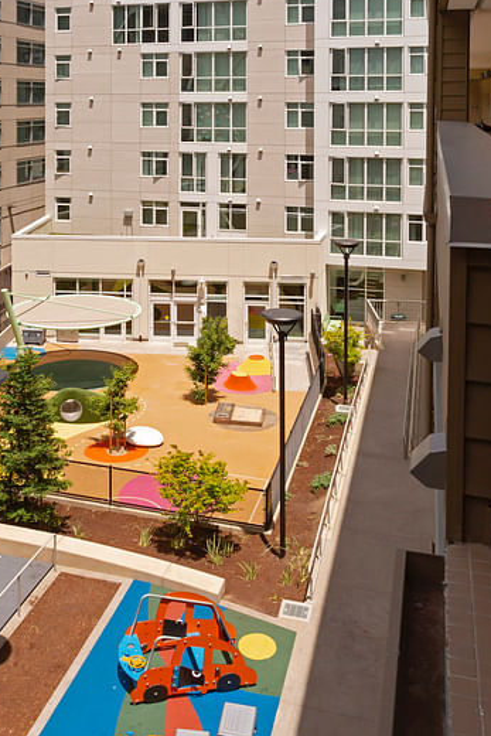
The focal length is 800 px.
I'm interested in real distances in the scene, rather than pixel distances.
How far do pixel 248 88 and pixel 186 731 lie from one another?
34.7 metres

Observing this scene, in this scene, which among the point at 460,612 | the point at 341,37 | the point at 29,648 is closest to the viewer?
the point at 460,612

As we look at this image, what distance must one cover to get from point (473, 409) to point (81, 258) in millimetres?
35107

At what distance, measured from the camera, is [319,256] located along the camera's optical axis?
37615mm

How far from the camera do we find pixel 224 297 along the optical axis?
38737 mm

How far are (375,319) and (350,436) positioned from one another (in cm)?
1369

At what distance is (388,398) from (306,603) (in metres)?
14.2

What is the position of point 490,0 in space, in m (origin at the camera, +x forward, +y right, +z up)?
(12.88, 3.93, 5.91)

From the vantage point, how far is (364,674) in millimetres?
13247

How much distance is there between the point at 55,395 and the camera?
2782cm

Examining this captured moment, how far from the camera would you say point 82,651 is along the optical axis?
1381 centimetres

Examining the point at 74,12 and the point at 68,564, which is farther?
the point at 74,12

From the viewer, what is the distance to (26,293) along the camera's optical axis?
3947cm

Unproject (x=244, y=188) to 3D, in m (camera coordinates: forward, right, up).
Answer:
(41.31, -0.09, 9.32)

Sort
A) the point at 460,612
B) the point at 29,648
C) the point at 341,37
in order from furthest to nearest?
1. the point at 341,37
2. the point at 29,648
3. the point at 460,612

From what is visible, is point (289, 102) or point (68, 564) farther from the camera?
point (289, 102)

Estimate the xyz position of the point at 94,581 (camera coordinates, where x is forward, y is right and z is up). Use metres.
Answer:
(15.85, -3.02, -4.23)

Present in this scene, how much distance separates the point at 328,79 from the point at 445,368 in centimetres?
3547

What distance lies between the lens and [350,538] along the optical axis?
718 inches

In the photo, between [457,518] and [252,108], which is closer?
[457,518]

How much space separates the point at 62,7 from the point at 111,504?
3245 centimetres

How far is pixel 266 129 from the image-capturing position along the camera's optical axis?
133ft

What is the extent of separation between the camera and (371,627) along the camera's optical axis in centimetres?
1464
